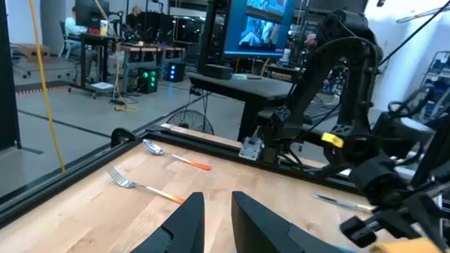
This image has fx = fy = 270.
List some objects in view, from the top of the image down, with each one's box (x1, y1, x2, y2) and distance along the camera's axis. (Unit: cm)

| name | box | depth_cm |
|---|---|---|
| large monitor | [224, 0, 296, 58] | 139.1 |
| black desk | [69, 33, 114, 93] | 471.6 |
| computer tower with green lights | [138, 68, 159, 94] | 539.6 |
| black desk | [187, 73, 291, 142] | 121.7 |
| spoon with orange handle | [143, 139, 211, 170] | 77.3 |
| fork with orange handle | [107, 169, 185, 205] | 59.9 |

